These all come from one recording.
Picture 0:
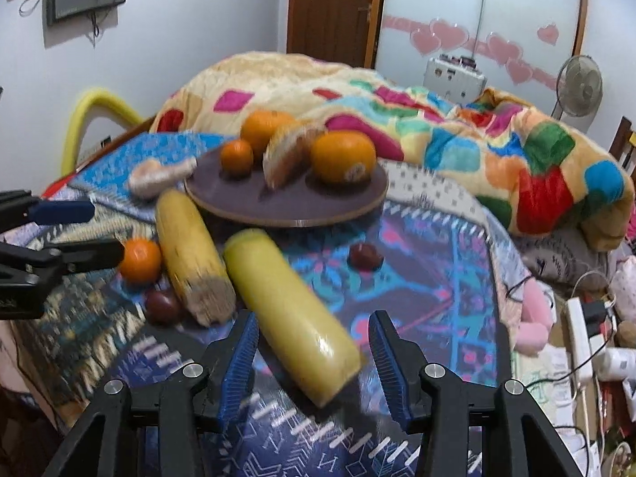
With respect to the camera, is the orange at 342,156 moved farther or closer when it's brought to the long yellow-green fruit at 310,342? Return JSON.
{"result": "closer"}
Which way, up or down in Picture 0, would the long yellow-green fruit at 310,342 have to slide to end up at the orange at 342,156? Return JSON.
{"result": "up"}
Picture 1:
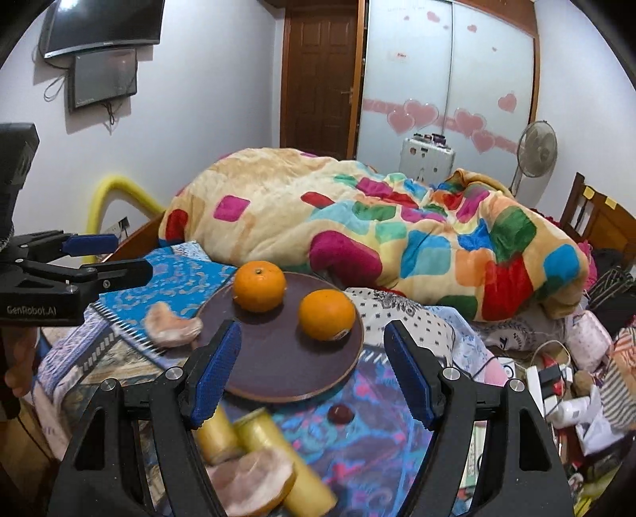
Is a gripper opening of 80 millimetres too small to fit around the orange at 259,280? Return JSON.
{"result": false}
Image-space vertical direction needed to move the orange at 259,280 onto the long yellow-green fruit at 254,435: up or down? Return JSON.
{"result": "down"}
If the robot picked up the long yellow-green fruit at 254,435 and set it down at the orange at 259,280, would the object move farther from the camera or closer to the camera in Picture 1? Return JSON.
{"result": "farther"}
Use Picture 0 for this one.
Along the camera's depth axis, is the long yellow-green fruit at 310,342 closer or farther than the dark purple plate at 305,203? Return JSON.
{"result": "closer"}
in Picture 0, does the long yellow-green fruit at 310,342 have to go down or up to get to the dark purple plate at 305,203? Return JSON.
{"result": "up"}
